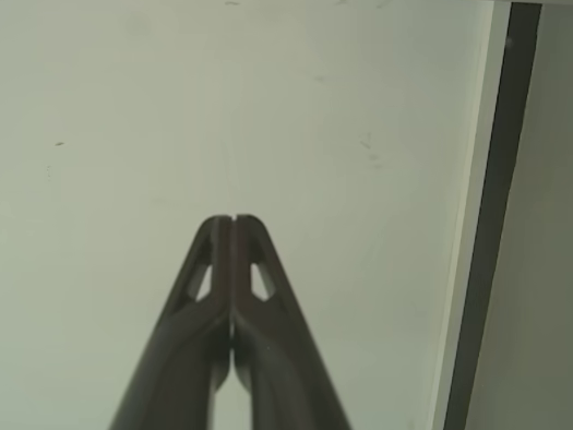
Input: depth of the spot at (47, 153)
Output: Approx. 60.8 centimeters.
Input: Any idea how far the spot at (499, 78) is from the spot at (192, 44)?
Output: Approx. 37.8 centimeters.
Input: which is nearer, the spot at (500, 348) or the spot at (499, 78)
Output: The spot at (499, 78).
